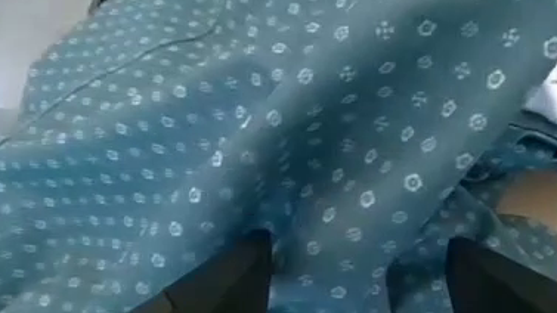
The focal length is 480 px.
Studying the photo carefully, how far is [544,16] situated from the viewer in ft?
0.353

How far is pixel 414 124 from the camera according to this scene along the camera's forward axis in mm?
117

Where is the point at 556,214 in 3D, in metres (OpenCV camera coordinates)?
(0.115, 0.024, 0.189)

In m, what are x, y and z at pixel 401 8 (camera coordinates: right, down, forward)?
(0.028, -0.033, 0.107)

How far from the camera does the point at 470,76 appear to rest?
11.3cm

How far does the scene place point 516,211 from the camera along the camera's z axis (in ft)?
0.641

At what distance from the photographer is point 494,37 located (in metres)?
0.110

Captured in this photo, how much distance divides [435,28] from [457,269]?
5.4cm

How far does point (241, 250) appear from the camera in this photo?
0.098 m

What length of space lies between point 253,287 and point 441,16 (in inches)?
2.86

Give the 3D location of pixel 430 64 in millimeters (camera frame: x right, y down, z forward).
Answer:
(36, -22, 113)

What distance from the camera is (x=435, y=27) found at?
0.110 metres

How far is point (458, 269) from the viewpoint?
3.79 inches

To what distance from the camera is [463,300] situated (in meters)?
0.094
